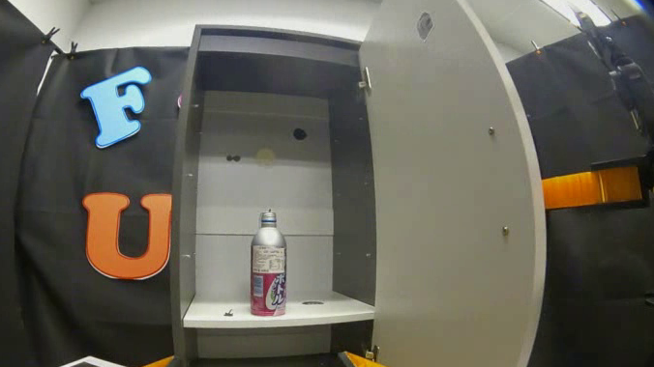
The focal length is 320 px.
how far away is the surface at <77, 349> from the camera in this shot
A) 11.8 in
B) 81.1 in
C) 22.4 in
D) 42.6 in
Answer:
C)
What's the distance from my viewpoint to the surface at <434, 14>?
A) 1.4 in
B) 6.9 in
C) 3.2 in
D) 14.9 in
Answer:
D)
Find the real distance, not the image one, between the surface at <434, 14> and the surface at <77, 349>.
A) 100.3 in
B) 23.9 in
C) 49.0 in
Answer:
C)
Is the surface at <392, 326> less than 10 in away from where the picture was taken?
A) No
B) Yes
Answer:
A)
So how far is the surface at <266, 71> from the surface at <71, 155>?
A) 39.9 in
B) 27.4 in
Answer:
B)
